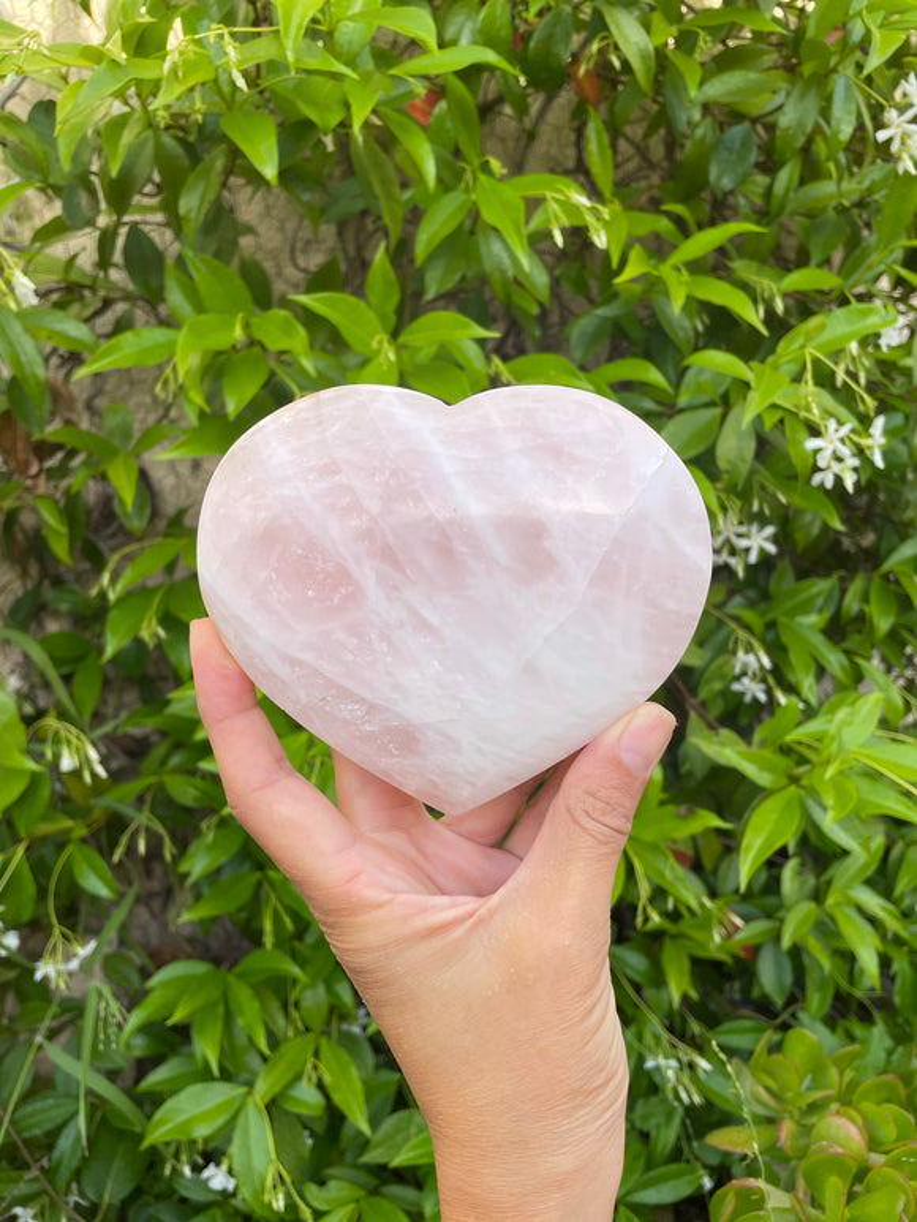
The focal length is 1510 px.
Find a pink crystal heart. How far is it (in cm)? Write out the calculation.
Location: (454, 576)
Edge pixels: (203, 566), (705, 585)
Size in pixels = sqrt((705 - 203)^2 + (585 - 566)^2) = 502 px
Physical size: about 13.2 cm
Depth = focal length * physical size / size in pixels = 1510 * 13.2 / 502 = 39.7 cm
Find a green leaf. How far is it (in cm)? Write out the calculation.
Location: (835, 329)
Edge pixels: (777, 348), (894, 312)
Size in pixels = sqrt((894 - 777)^2 + (348 - 312)^2) = 122 px
Physical size: about 4.2 cm
Depth = focal length * physical size / size in pixels = 1510 * 4.2 / 122 = 52.0 cm
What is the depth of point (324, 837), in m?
0.412
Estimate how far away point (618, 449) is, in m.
0.392
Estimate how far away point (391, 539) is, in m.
0.393
